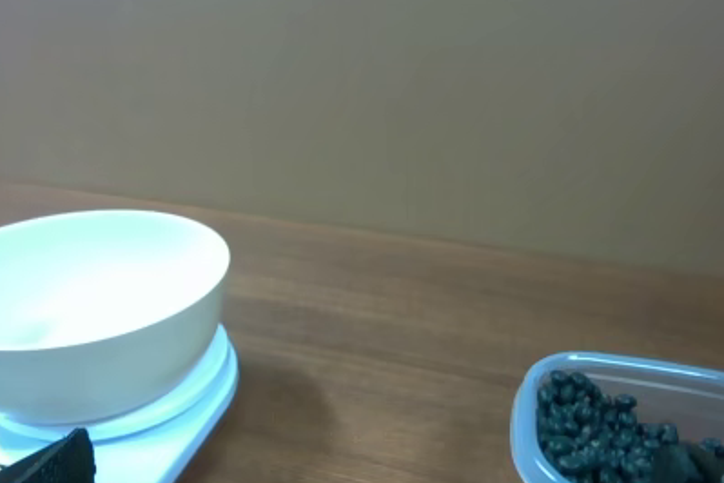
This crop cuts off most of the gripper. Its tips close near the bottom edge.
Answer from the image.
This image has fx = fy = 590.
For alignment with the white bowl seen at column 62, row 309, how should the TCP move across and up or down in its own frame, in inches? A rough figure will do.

The alignment correction needed for the white bowl seen at column 62, row 309 in the gripper's own frame is 8 in to the left and 5 in down.

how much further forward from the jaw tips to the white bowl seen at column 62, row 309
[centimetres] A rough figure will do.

The gripper's remaining advance to be level with the white bowl seen at column 62, row 309 is 27 cm.

